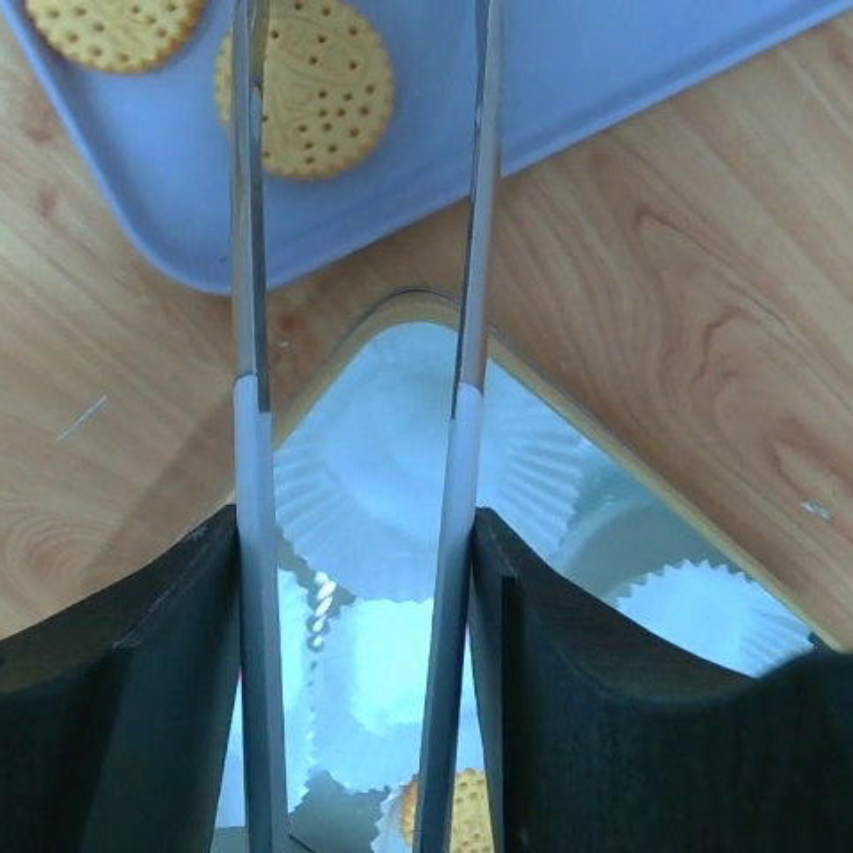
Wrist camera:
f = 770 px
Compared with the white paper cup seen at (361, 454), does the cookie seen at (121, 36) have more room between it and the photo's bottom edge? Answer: Yes.
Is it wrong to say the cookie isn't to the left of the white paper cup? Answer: Yes.
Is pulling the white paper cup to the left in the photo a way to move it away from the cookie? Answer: No.
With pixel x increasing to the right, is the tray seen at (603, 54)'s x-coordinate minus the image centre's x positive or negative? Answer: Positive.
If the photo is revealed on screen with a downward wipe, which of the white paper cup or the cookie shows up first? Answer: The cookie.
